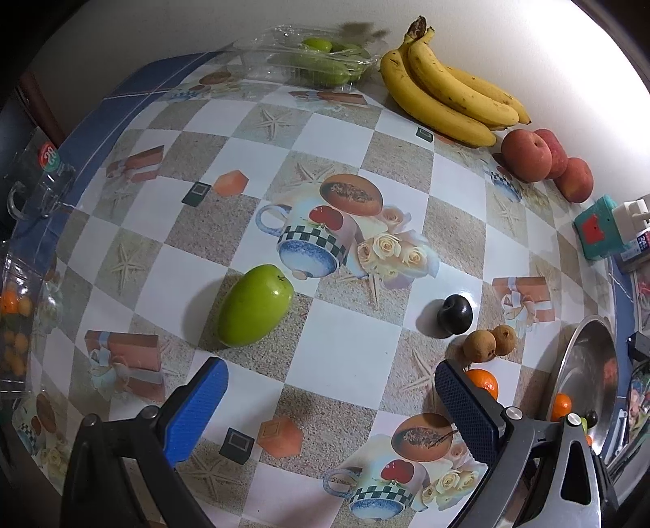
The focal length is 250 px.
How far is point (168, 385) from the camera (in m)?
0.143
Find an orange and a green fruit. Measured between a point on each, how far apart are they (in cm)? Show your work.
Orange: at (482, 378), depth ≈ 13.8 cm
Green fruit: at (254, 307), depth ≈ 13.4 cm
Difference in the image plane ≈ 15.5 cm
Depth difference = 13.8 − 13.4 = 0.4 cm
Distance = √(difference in the image plane² + depth difference²) = √(15.5² + 0.4²) = 15.5 cm
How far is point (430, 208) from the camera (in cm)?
20.1
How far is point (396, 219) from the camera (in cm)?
19.6
